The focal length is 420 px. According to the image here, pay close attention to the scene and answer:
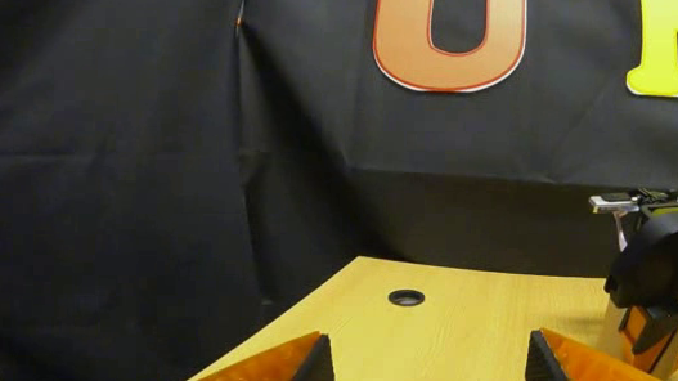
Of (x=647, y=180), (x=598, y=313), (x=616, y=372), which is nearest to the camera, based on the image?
(x=616, y=372)

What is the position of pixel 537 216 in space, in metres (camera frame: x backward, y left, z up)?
(-0.581, -0.303, -0.049)

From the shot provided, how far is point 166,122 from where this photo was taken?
0.651 m

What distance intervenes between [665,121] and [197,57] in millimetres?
792

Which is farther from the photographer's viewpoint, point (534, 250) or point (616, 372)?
point (534, 250)

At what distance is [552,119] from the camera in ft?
1.833

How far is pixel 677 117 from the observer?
0.466 meters

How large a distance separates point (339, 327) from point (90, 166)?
1.551ft

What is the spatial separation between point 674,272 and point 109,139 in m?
0.735

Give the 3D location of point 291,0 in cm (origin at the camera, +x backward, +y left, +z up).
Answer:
(-68.5, 10.6, 38.9)

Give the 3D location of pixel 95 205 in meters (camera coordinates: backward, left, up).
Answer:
(-0.592, 0.405, -0.031)

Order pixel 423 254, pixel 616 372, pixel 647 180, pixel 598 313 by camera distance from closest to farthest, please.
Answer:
pixel 616 372
pixel 598 313
pixel 647 180
pixel 423 254

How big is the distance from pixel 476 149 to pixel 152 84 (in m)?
0.550

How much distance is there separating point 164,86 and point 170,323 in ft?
1.532

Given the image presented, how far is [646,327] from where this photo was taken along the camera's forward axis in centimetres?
22.1

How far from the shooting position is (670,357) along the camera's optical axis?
22.6cm

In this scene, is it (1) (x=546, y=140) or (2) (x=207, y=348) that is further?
(2) (x=207, y=348)

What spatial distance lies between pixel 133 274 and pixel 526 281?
643mm

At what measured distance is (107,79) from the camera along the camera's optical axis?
1.885 feet

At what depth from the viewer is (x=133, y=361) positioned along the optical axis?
0.645 m

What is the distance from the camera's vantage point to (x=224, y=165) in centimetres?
72.5

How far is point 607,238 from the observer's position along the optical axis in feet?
1.754

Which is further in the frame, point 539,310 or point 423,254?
point 423,254
